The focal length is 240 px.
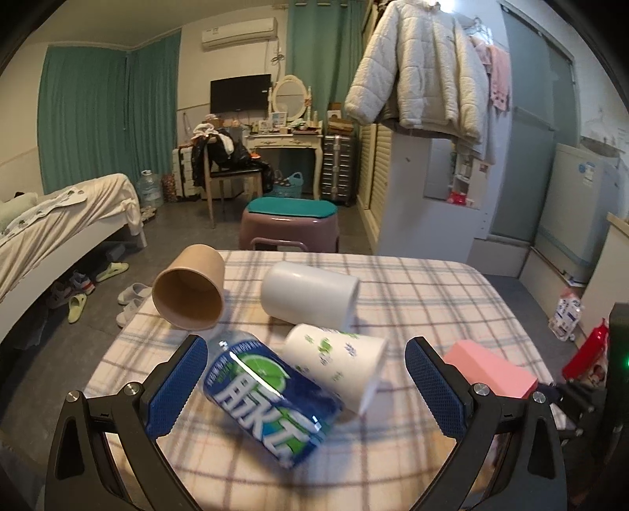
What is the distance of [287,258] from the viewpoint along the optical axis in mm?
425

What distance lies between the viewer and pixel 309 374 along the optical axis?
184mm

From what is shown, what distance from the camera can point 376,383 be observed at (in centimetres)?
21.6

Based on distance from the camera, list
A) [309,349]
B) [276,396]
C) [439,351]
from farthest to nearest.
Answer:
[439,351] > [309,349] > [276,396]

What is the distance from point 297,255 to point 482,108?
103.6 cm

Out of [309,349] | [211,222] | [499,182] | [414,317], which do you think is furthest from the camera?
[211,222]

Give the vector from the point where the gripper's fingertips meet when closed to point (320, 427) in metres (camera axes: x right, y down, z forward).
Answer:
(0.009, 0.061, -0.007)

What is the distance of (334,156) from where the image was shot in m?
2.107

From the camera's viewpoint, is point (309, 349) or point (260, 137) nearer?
point (309, 349)

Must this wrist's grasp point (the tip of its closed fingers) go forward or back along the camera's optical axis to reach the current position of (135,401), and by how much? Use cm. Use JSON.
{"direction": "back", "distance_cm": 7.4}

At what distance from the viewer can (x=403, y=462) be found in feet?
0.471

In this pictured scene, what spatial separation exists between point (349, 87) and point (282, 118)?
817 mm

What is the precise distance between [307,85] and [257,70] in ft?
2.022

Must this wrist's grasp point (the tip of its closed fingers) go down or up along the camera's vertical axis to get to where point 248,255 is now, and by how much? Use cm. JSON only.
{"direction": "up", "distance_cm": 5.9}

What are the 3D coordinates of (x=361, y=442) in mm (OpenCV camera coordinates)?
(48, 150, 166)

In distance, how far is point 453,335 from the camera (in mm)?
268

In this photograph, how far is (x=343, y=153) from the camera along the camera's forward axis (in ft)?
6.870

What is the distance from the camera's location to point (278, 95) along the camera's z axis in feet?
6.978

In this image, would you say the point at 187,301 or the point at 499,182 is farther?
the point at 499,182

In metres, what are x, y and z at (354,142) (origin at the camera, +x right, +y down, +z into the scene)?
(0.481, -1.242, 2.100)

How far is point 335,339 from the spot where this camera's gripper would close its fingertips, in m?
0.072

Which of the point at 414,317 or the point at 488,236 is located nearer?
the point at 414,317

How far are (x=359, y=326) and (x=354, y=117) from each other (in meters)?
0.833

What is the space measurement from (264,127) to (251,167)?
0.891 meters

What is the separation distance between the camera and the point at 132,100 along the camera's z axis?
2163mm

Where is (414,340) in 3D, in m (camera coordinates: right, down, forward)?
(0.051, 0.033, 0.101)

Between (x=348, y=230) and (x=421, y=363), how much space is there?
6.139ft
